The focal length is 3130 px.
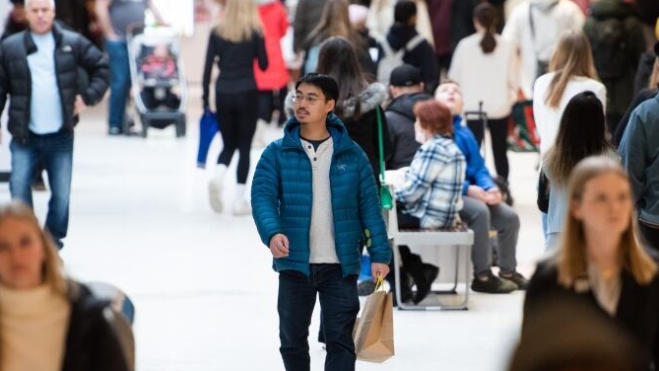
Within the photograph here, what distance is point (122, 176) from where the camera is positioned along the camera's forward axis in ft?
98.0

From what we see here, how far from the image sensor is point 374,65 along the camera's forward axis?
25.4 m

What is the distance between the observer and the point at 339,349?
41.3 ft

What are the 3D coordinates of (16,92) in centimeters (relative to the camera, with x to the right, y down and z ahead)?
(-195, -58, 1953)

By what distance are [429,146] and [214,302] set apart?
1.79 m

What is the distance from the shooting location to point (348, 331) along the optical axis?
12.6m

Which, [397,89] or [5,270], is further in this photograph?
[397,89]

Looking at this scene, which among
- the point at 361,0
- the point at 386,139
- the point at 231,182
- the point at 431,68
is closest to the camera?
the point at 386,139

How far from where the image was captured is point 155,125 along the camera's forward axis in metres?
35.6

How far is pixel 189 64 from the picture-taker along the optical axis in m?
48.7

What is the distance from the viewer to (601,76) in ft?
87.6

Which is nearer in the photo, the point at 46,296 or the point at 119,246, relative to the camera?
the point at 46,296

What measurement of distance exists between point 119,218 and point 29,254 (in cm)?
1700

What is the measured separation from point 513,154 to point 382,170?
17653mm

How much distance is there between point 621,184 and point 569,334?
4285 mm

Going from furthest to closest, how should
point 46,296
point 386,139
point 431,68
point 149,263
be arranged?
point 431,68
point 149,263
point 386,139
point 46,296

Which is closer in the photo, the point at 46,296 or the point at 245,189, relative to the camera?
the point at 46,296

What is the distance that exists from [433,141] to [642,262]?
9111 mm

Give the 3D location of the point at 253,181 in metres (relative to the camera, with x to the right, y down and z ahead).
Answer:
(-0.31, -0.02, 12.60)

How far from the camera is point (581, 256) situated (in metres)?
8.07

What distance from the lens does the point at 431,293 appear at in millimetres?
18807

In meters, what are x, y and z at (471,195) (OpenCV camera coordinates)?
(0.84, 0.06, 18.57)

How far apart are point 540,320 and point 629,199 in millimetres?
3833
